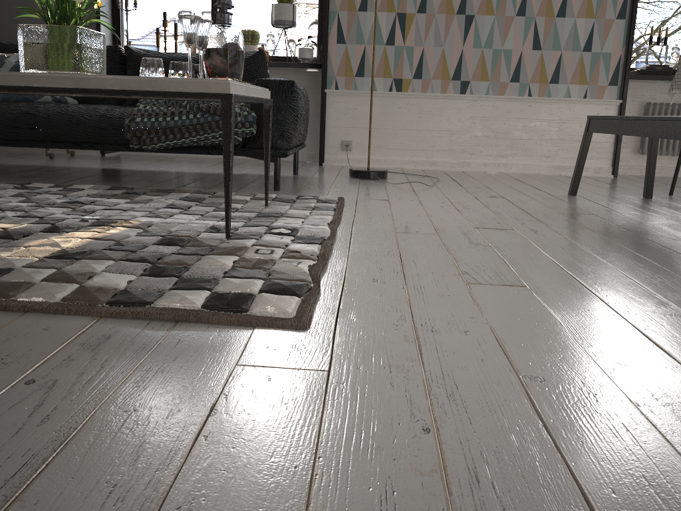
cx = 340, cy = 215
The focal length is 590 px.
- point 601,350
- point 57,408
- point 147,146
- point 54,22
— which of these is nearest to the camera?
point 57,408

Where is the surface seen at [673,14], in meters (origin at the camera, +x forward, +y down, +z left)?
(8.19, -2.79, -4.63)

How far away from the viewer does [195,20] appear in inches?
80.0

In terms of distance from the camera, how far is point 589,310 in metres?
1.35

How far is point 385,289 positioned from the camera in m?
1.45

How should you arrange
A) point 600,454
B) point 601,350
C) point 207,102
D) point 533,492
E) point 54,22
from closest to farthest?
point 533,492, point 600,454, point 601,350, point 54,22, point 207,102

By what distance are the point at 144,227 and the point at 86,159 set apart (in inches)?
112

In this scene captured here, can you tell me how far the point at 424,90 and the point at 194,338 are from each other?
383cm

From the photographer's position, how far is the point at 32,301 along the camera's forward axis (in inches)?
48.1

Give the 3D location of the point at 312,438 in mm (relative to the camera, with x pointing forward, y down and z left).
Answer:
(777, 294, 37)

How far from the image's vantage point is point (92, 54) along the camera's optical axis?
213 centimetres

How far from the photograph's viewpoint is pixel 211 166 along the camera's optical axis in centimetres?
433

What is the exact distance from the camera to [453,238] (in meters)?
2.08

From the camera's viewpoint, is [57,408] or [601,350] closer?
[57,408]

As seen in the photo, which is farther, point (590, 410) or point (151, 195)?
point (151, 195)

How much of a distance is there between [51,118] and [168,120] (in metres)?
0.64

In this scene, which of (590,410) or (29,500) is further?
(590,410)

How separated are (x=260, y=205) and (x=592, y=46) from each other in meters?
3.25

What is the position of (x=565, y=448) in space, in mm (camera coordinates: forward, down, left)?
(772, 306, -296)

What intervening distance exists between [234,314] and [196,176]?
2565mm

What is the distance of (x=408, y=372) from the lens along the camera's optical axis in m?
0.98

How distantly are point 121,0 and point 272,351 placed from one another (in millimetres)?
4589

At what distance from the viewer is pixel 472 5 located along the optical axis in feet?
14.7
